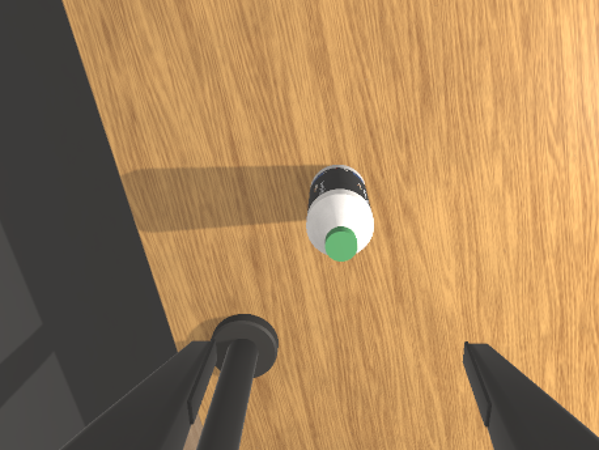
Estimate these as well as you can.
Checking: how far is the bottle at <339, 212> from my camera right now? Answer: The camera is 48.9 cm from the bottle at <339, 212>.
Checking: how far is point <242, 266> from my camera right now? Answer: The camera is 66.8 cm from point <242, 266>.
Checking: how far is point <196, 279> from my camera right now? Answer: The camera is 67.8 cm from point <196, 279>.
Checking: how far is point <364, 318> from my camera right now? Answer: The camera is 68.7 cm from point <364, 318>.
Checking: how far is point <493, 302> from my camera right now? Answer: The camera is 66.9 cm from point <493, 302>.
Checking: how far is point <556, 72> from my camera right now? Answer: The camera is 55.8 cm from point <556, 72>.
I want to know how far point <76, 229> is from the camera. Answer: I'd say 100.4 cm.
